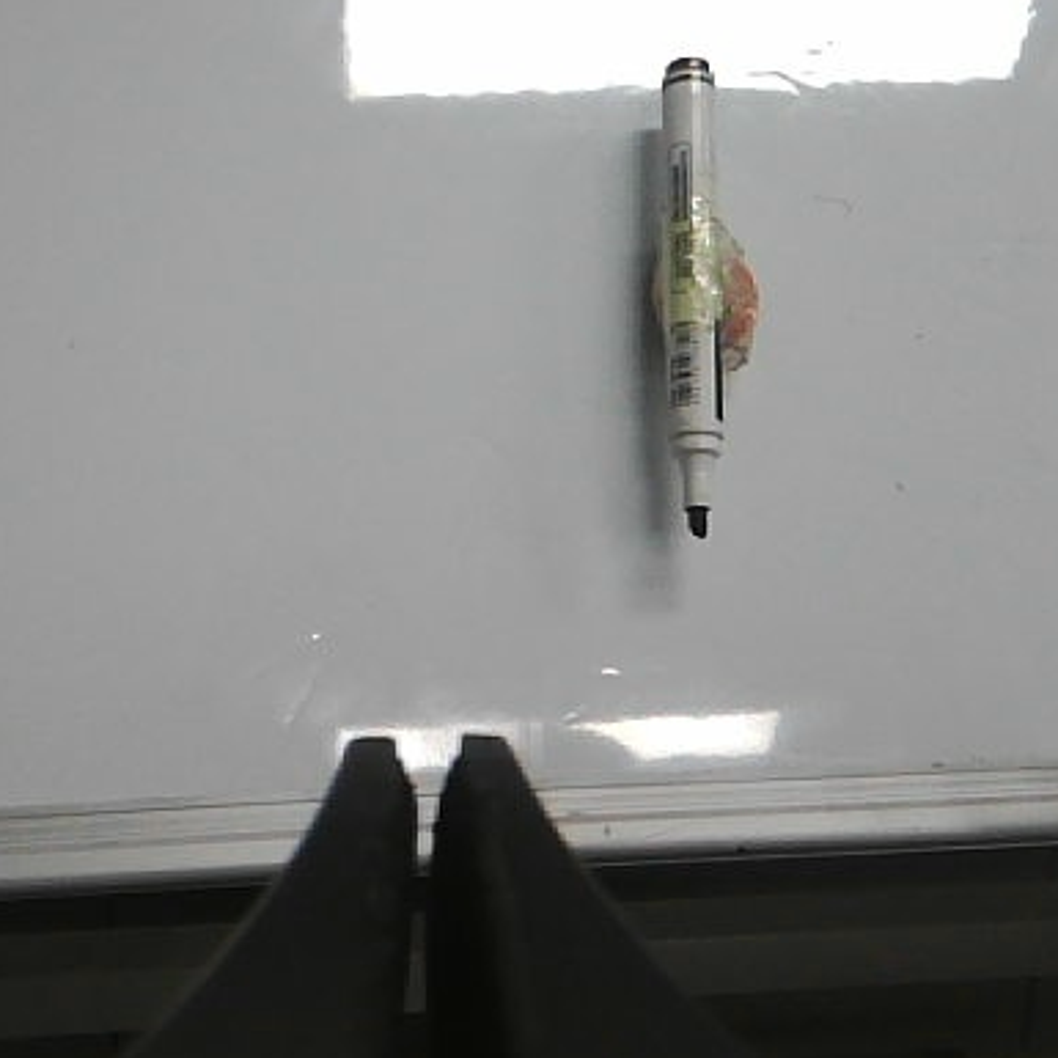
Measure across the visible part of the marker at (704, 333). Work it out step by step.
Actual size ≈ 13.2 cm
Edge pixels: (704, 61), (704, 537)
Size in pixels = 537 - 61 = 476 px
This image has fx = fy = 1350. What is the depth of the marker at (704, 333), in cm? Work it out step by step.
Depth = focal length × actual size / size in pixels = 1350 × 13.2 / 476 = 37.4 cm
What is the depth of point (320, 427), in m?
0.359
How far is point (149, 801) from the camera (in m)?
0.330
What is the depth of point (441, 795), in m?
0.100
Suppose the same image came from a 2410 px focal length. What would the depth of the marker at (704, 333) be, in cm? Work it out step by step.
Depth = focal length × actual size / size in pixels = 2410 × 13.2 / 476 = 66.8 cm
